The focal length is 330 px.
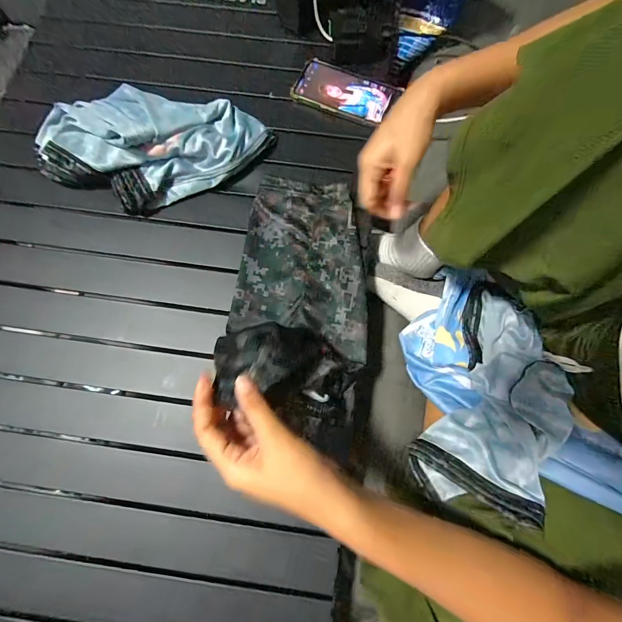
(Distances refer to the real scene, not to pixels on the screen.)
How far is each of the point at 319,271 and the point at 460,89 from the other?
0.239m

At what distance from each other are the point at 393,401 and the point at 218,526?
28.0 centimetres

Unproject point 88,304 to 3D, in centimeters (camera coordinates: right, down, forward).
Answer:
(-29.0, -0.8, 43.0)

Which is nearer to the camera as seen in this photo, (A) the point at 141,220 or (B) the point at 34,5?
(A) the point at 141,220

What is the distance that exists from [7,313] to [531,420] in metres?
0.646

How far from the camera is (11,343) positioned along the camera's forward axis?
41.7 centimetres

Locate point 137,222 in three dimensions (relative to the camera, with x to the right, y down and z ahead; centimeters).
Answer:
(-24.2, -12.4, 46.1)

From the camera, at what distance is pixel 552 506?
1.520 feet

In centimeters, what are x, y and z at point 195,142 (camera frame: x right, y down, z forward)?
(-15.5, -22.7, 44.4)

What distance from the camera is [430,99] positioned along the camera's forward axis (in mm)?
295

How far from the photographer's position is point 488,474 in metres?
0.329

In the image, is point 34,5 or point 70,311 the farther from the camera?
point 34,5

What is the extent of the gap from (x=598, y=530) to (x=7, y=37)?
6.549 feet

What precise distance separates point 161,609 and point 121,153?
20.94 inches

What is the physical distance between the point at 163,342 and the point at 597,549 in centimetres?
61.2

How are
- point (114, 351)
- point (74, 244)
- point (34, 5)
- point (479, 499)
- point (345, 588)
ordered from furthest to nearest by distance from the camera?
point (34, 5) > point (74, 244) > point (114, 351) > point (345, 588) > point (479, 499)

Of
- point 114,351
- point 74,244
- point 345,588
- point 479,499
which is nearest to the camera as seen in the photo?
point 479,499

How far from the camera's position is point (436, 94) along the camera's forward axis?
29.6cm

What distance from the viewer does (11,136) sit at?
494 mm

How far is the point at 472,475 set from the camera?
1.101 ft

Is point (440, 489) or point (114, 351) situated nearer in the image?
point (440, 489)

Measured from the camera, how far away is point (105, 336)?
422 millimetres

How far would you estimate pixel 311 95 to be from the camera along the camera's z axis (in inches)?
19.94
